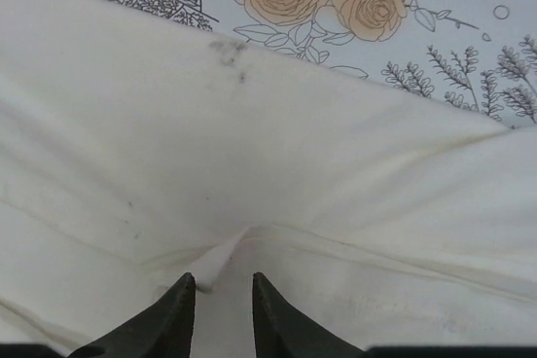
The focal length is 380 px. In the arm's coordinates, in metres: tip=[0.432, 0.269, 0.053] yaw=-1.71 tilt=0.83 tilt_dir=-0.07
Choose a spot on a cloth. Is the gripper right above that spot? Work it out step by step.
Cloth: pixel (96, 160)
Where the gripper would land: (229, 269)
Gap right in the image ≈ -0.064 m
Gap up in the image ≈ 0.053 m
Image right, in the arm's axes = (cos(yaw), sin(yaw)) = (cos(-1.71), sin(-1.71)) = (-0.139, -0.990)
Image up, in the arm's axes = (-sin(yaw), cos(yaw)) = (0.990, -0.139)
Move = gap right * image right + gap up * image up = -0.064 * (-0.139, -0.990) + 0.053 * (0.990, -0.139) = (0.061, 0.056) m
New position = tip + move = (0.432, 0.269) + (0.061, 0.056) = (0.493, 0.325) m
Length of the move = sqrt(0.061^2 + 0.056^2) = 0.083 m
Lined up (within 0.02 m)? 0.083 >= 0.02, so no
